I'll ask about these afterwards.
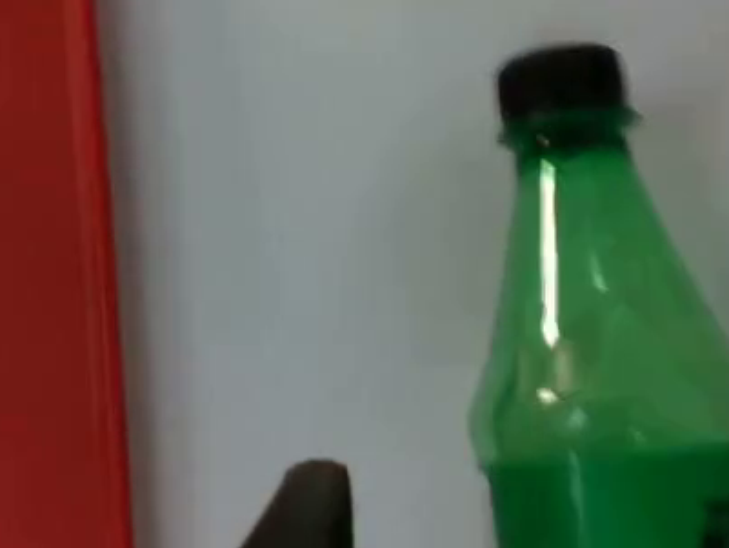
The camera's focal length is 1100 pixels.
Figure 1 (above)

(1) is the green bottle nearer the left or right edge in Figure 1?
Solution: right
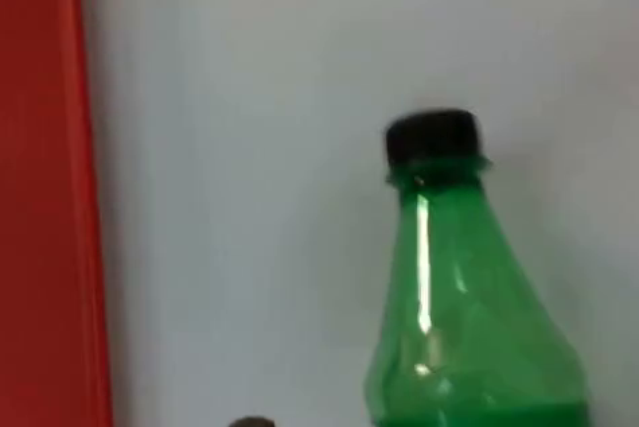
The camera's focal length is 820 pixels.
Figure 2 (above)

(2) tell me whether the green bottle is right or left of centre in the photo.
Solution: right
